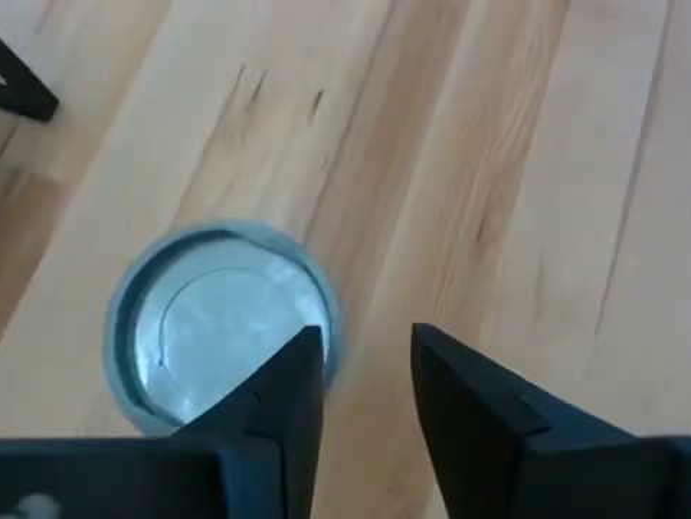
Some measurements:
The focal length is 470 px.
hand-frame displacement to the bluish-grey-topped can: left 1.5 inches / up 0.1 inches / forward 1.0 inches
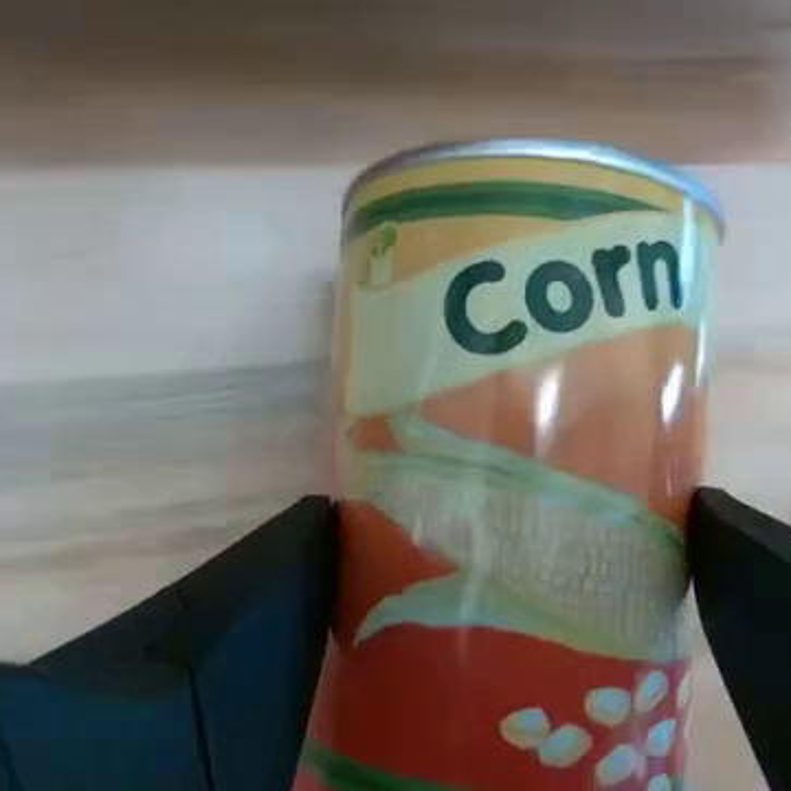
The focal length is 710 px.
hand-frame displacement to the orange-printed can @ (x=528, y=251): right 0.0 inches / up 1.7 inches / back 0.1 inches
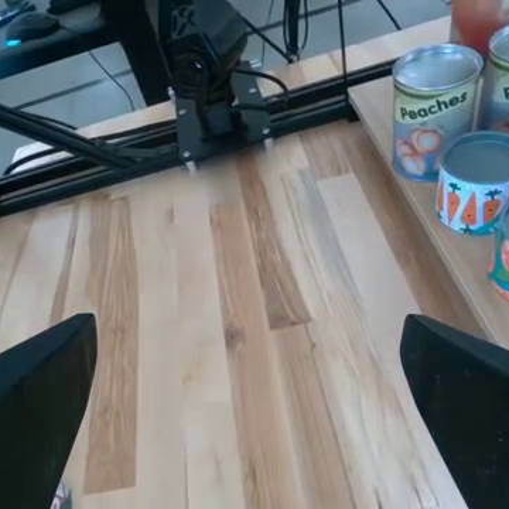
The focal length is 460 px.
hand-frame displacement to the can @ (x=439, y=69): right 7.1 inches / up 2.7 inches / forward 12.3 inches
